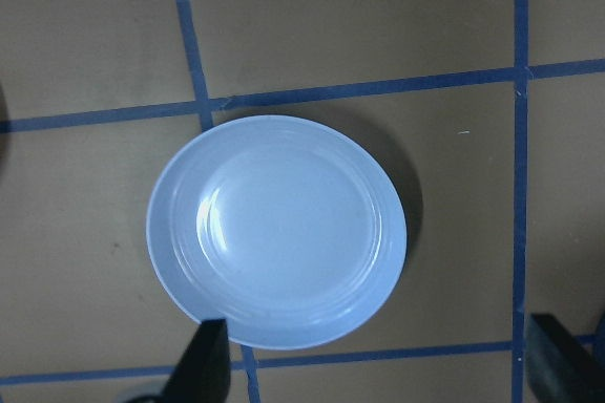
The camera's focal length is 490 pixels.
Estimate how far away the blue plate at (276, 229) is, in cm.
37.9
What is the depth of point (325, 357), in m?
0.435
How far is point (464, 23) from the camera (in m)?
0.351
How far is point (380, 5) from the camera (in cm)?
34.8
